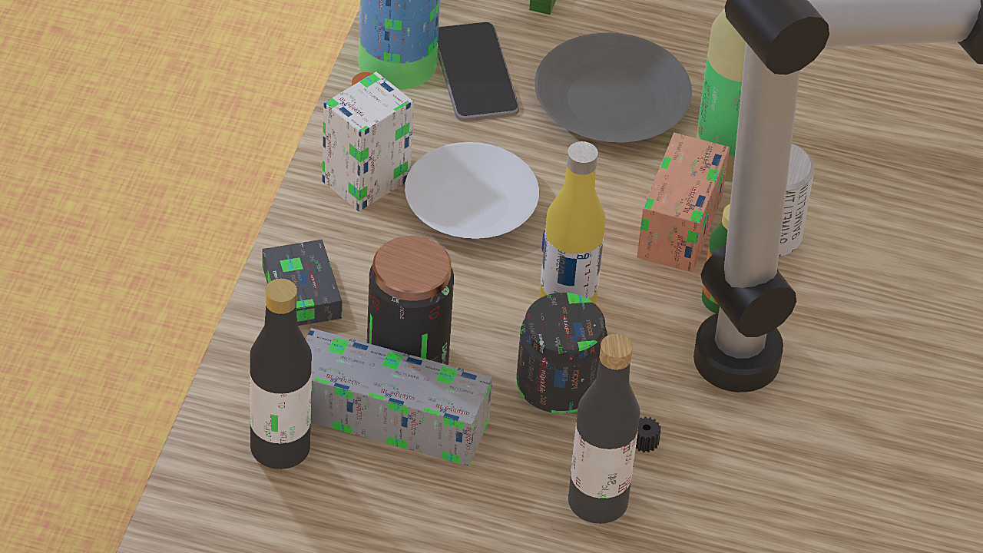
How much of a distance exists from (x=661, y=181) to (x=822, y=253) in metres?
0.196

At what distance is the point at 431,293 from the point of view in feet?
10.502

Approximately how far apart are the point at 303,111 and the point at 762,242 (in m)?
1.493

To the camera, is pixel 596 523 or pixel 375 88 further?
pixel 375 88

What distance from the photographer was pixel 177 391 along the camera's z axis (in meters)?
4.199

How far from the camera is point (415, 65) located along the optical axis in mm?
3581

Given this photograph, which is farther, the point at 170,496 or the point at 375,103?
the point at 375,103

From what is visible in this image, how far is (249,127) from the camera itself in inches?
178.51

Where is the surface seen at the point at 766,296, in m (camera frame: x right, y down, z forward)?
(0.273, 0.020, 3.226)

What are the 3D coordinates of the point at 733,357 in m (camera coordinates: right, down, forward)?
(0.247, 0.083, 3.309)

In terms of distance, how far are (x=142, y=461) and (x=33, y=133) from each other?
613 millimetres

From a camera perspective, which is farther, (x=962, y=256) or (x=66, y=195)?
(x=66, y=195)

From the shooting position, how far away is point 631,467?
10.371 ft

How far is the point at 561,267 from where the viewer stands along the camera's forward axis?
330.5 centimetres

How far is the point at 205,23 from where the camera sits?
4674 millimetres

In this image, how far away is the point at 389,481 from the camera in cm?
322.1

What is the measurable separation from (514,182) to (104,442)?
34.70 inches
